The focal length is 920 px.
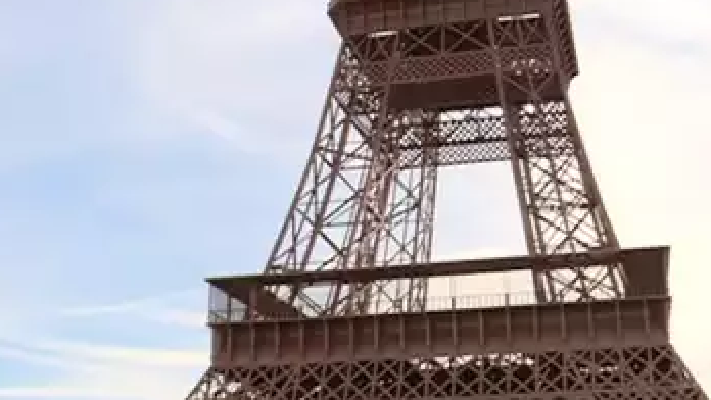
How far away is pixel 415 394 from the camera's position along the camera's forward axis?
26472mm

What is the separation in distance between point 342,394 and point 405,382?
2.02 m

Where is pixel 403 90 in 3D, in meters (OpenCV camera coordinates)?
(1.75, -3.97, 33.50)

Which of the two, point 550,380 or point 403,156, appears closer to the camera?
point 550,380

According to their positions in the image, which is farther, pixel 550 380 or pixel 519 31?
pixel 519 31

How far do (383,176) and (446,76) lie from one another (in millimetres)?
4146

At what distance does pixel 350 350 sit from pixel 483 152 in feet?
38.3

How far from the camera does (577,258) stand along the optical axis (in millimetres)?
25959

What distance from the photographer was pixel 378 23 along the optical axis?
33.1 m

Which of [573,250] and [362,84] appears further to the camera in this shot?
[362,84]

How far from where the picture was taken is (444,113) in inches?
1415

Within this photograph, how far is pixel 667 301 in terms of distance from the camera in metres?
24.3

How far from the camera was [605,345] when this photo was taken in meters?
24.6

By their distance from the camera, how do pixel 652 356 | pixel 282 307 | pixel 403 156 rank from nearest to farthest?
1. pixel 652 356
2. pixel 282 307
3. pixel 403 156

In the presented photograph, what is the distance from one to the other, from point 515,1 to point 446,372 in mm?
13354

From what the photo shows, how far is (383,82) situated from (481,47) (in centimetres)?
369

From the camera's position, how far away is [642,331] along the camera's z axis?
24.5 metres

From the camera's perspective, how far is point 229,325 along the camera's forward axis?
1112 inches

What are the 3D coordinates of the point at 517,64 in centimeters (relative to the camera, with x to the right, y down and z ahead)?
(555, -465, 3124)

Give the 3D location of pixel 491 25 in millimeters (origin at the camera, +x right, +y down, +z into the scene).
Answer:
(4684, -6028, 31619)

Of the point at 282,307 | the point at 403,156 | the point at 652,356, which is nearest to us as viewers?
the point at 652,356

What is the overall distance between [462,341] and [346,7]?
1379 centimetres

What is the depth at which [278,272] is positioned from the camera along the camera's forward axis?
1141 inches
